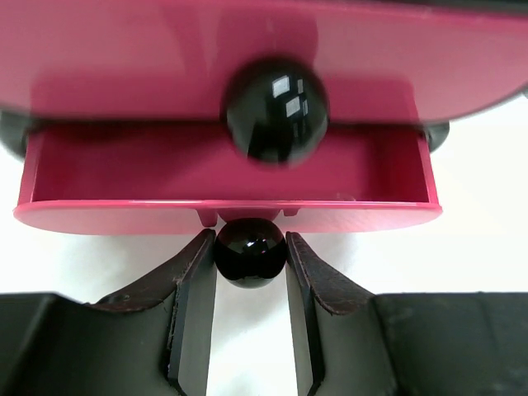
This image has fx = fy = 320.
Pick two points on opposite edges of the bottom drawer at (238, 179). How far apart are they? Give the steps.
Real span ≈ 16.7 cm
Edges: (22, 179), (433, 179)
Span in the image = 433 − 22 = 411 px
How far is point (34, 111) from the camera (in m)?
0.106
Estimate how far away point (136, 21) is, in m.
0.074
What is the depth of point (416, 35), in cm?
8.6
